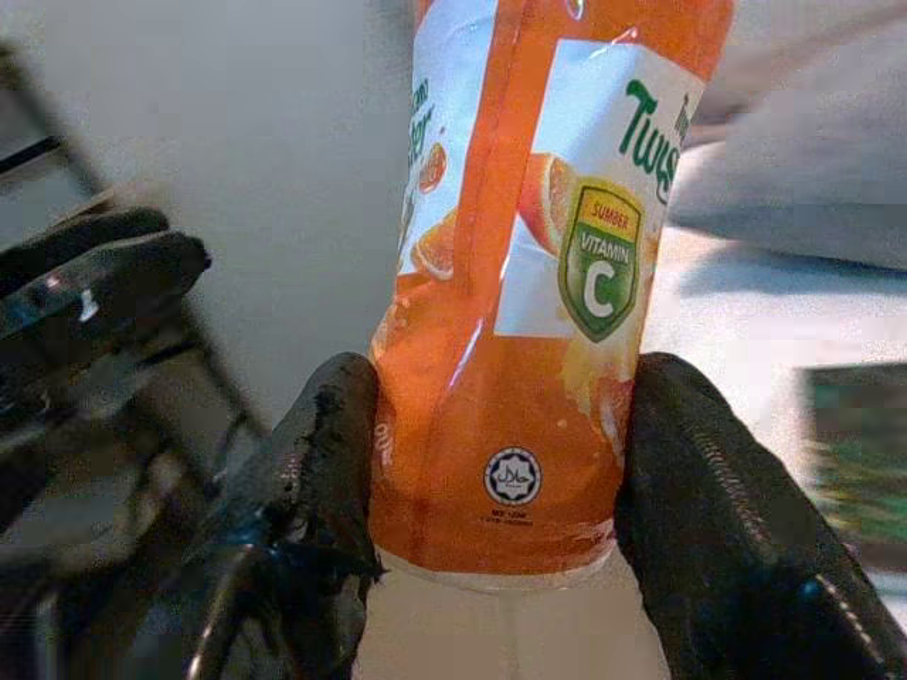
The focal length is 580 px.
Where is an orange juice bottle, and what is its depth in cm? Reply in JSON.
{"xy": [553, 109], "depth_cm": 7.5}
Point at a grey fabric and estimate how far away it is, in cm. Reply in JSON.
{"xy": [804, 177], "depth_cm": 38.2}
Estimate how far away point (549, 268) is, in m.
0.077
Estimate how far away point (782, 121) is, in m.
0.414
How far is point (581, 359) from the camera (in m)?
0.079
